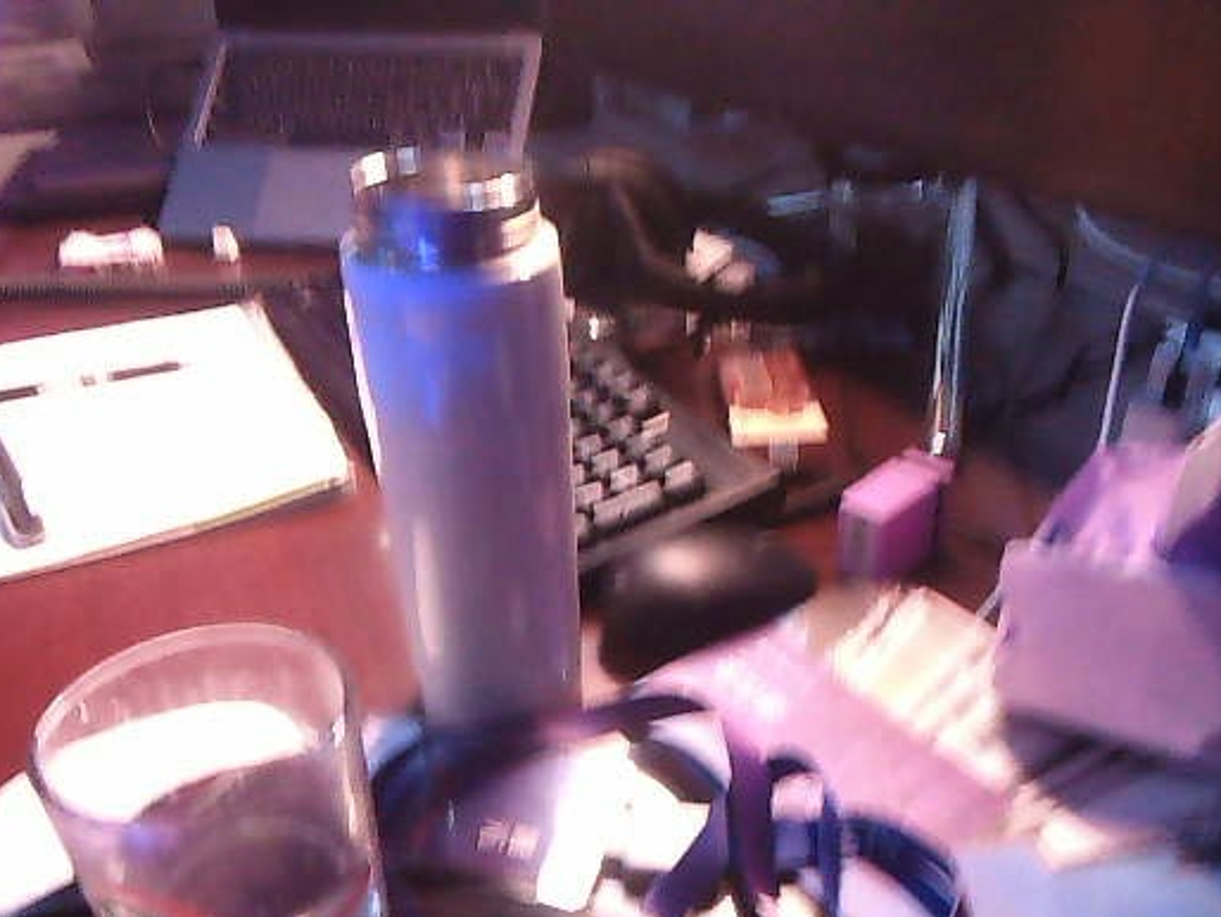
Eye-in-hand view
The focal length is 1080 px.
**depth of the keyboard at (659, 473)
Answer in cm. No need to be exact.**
52

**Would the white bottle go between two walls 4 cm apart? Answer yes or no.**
no

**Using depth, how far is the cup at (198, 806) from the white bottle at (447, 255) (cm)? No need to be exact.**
16

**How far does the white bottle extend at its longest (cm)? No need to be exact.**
19

